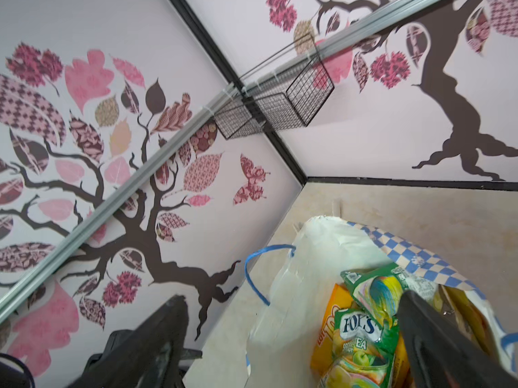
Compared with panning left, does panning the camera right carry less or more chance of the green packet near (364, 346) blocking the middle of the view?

more

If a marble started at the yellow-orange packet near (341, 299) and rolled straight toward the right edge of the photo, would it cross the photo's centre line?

no

